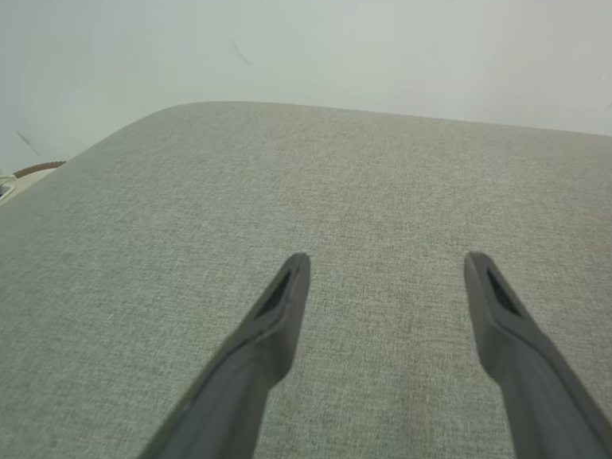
Hey, which is nearer the camera, point 458,447 or point 267,16? point 458,447
Give me the range from the camera to point 214,334. Roughly is fine. 19 cm
Which object has the greater depth, point 154,10 or point 477,41? point 154,10
Compute the depth of point 495,181 in camera coordinates. Roughly is fine. 27 cm
How far does the camera sit from point 500,209? Roughly is fine. 24 cm
